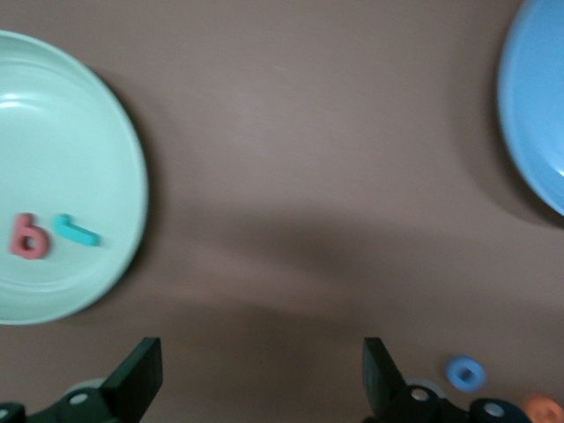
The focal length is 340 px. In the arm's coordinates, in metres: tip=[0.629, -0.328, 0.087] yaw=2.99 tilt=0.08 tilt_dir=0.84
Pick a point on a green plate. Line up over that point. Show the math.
Green plate: at (73, 172)
Spot straight below the gripper: (276, 277)
Gap right in the image ≈ -0.144 m
Gap up in the image ≈ 0.083 m
Image right, in the arm's axes = (cos(yaw), sin(yaw)) = (cos(2.99), sin(2.99)) = (-0.989, 0.151)
Image up, in the arm's axes = (-sin(yaw), cos(yaw)) = (-0.151, -0.989)
Move = gap right × image right + gap up × image up = -0.144 × (-0.989, 0.151) + 0.083 × (-0.151, -0.989) = (0.130, -0.104) m
Target = tip + move = (0.629, -0.328) + (0.130, -0.104) = (0.759, -0.432) m
Length of the move = √(0.130² + (-0.104)²) = 0.166 m
Already lined up (within 0.02 m)? 0.166 ≥ 0.02, so no
